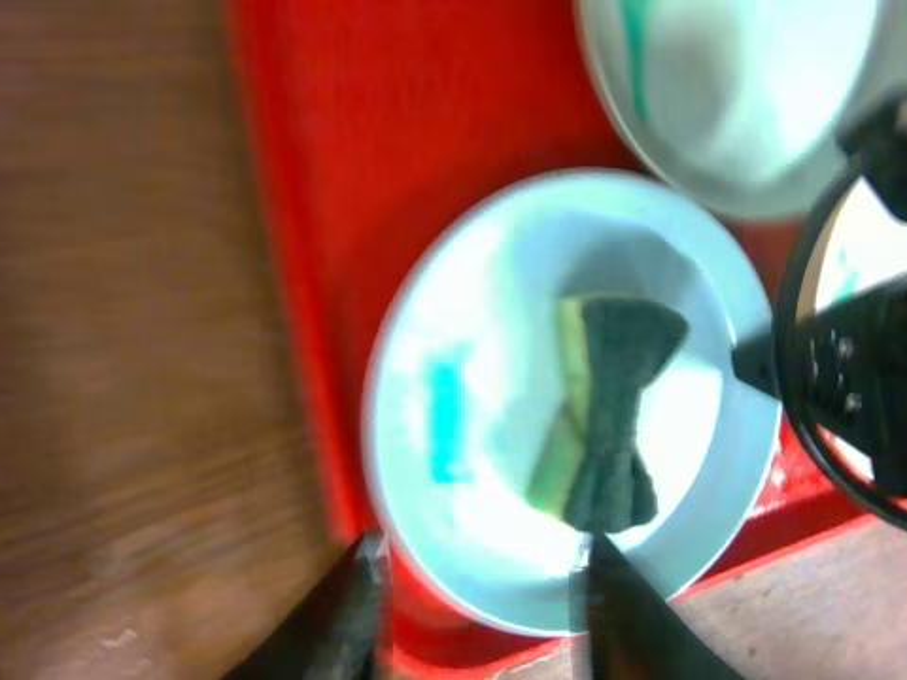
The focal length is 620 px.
If you pull the sponge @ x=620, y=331 toward the centre of the photo, on which side of it are you, right or left?
left
If this photo were printed and then turned round through a half circle, which side would the sponge be on, right or left?
left
